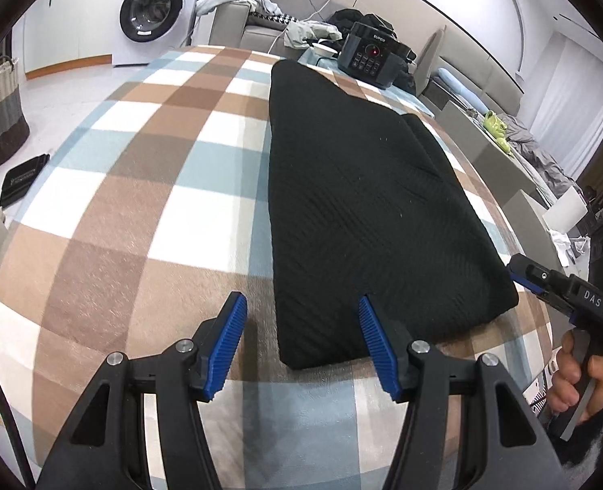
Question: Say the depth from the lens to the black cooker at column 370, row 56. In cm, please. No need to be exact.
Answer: 73 centimeters

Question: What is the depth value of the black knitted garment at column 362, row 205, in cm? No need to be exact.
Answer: 18 centimeters

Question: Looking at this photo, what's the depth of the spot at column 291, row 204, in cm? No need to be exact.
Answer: 15 centimeters

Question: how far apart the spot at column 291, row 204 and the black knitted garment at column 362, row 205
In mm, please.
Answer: 55 millimeters

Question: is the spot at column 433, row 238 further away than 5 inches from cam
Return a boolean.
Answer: true

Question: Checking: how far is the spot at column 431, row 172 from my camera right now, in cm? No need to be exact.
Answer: 24 centimeters

